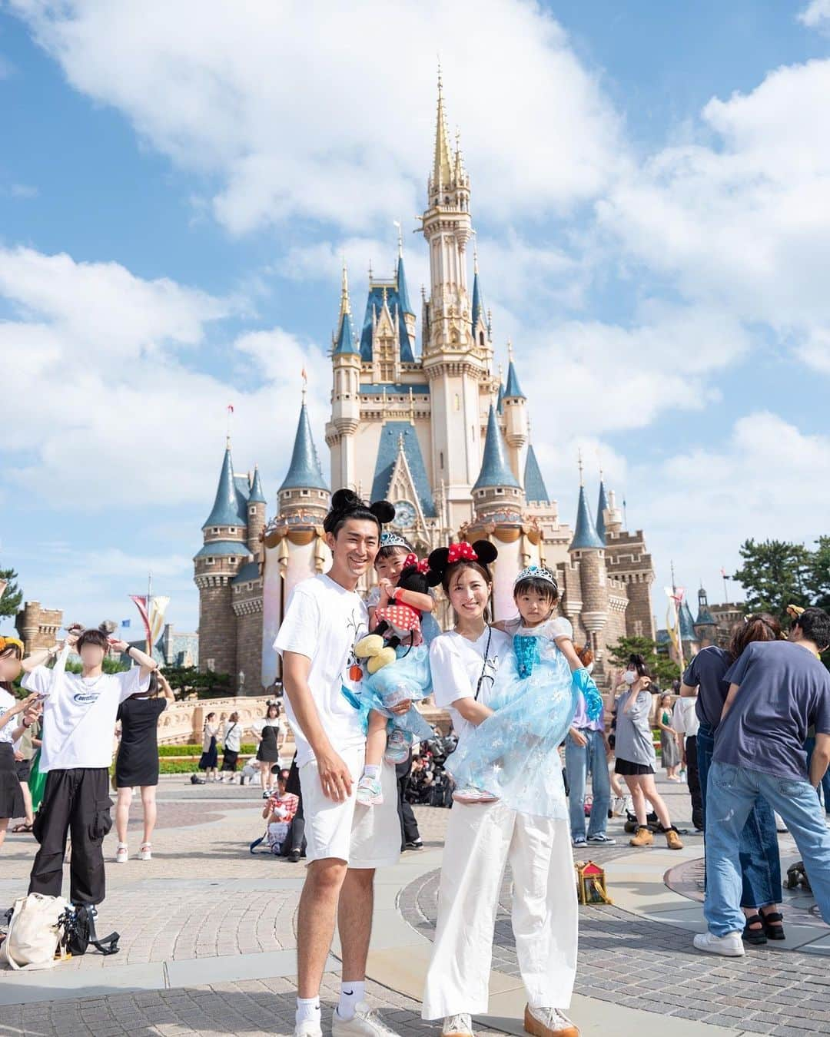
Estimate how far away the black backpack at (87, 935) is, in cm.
471.9
